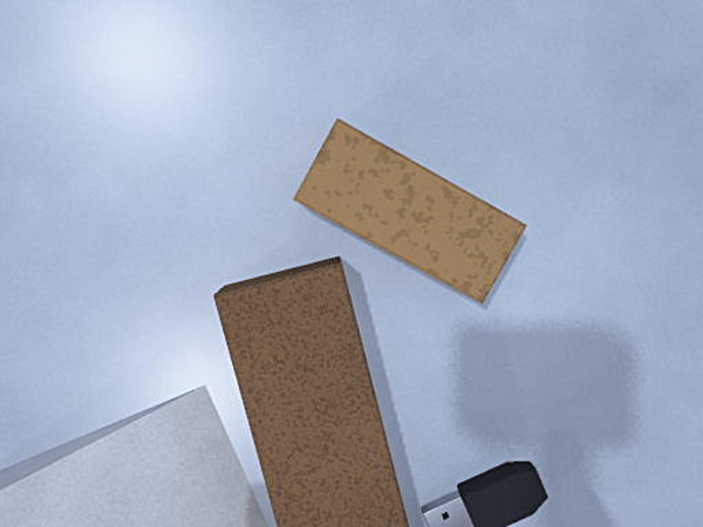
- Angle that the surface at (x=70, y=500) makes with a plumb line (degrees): 63
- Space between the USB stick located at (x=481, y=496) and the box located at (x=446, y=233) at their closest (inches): 2.0
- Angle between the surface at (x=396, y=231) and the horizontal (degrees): 0
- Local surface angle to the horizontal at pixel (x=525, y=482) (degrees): 12
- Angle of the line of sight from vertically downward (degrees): 6
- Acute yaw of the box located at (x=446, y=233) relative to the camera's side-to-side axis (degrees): 29
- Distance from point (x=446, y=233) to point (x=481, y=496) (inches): 2.9
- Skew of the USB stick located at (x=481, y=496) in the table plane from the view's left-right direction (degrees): 24
